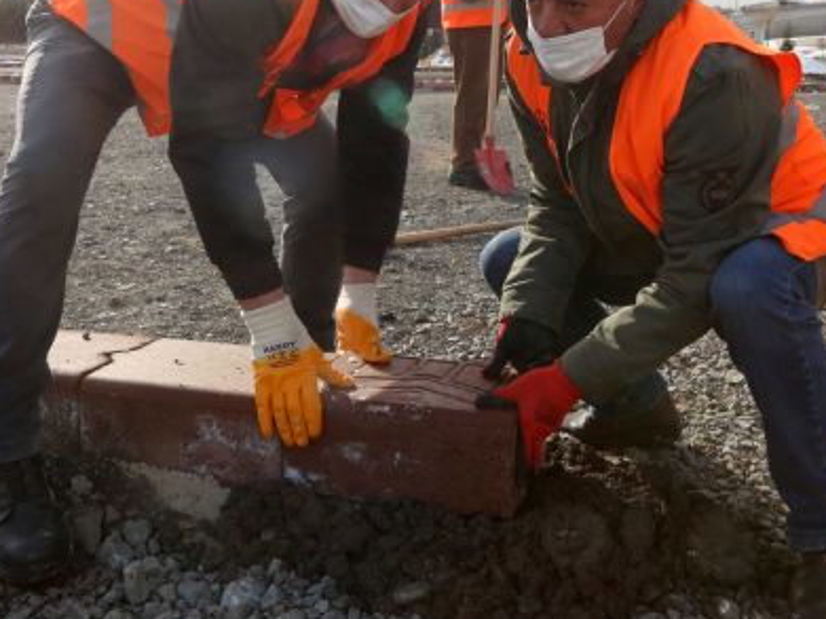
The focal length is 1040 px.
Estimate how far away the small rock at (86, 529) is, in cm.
227.9
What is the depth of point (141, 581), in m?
2.09
